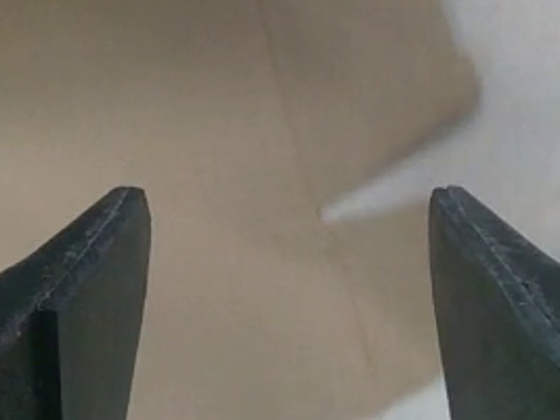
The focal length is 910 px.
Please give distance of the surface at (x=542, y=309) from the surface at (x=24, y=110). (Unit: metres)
Around 0.183 metres.
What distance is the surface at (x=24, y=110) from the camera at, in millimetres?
246 millimetres.
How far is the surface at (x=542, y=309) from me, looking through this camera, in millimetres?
I'd say 94 millimetres.
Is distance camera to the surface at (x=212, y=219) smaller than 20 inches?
Yep.
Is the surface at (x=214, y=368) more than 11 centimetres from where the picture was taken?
Yep.
